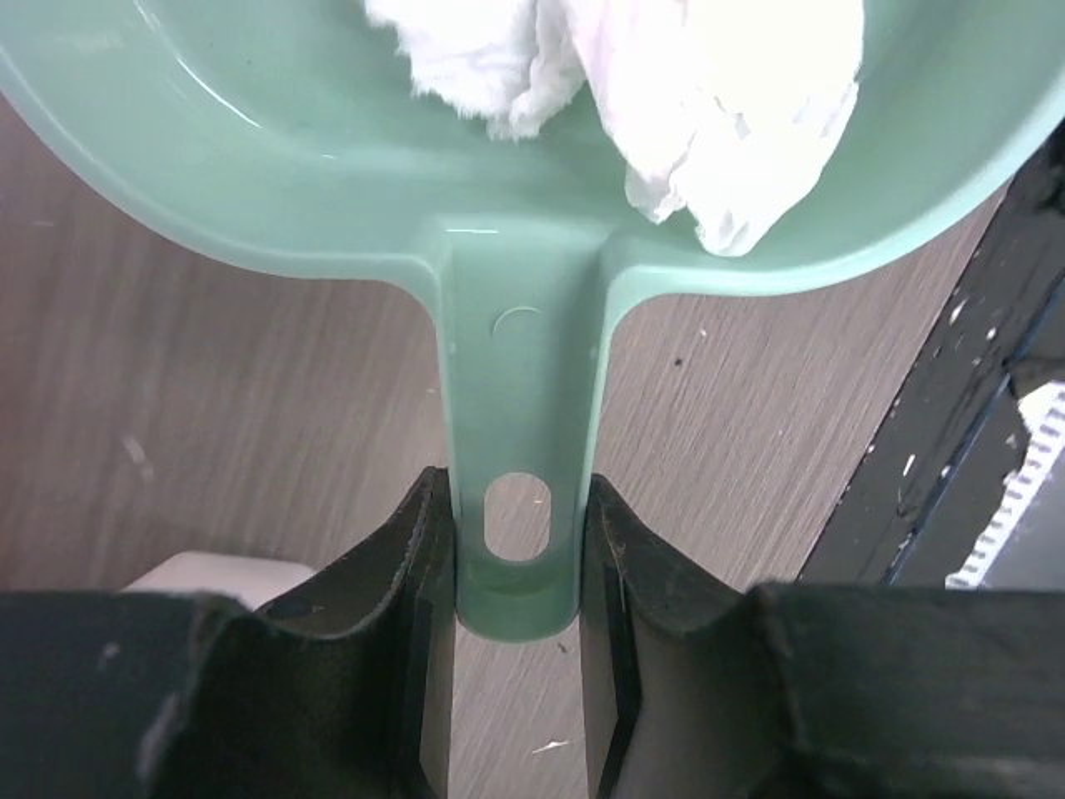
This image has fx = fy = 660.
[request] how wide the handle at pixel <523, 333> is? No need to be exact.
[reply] 26mm
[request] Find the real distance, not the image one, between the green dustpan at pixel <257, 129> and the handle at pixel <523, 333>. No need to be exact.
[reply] 55mm
